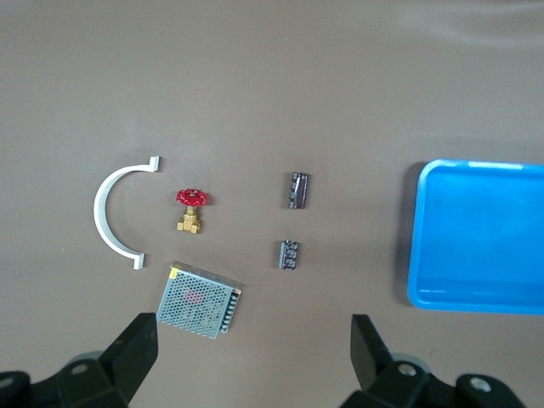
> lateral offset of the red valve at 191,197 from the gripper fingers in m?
Left by 0.130 meters
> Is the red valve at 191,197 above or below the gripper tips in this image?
Above
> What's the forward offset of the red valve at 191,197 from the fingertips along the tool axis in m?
0.394 meters
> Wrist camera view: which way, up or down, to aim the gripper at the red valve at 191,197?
Up
